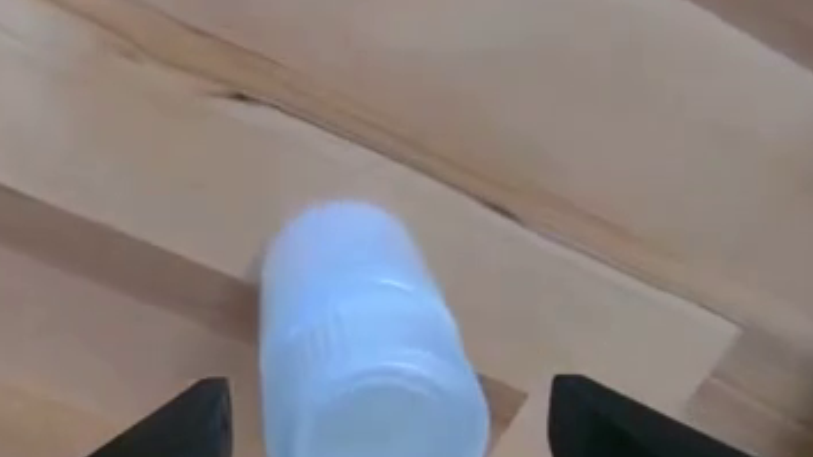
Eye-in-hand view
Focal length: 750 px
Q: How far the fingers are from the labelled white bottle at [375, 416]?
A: ~0.9 cm.
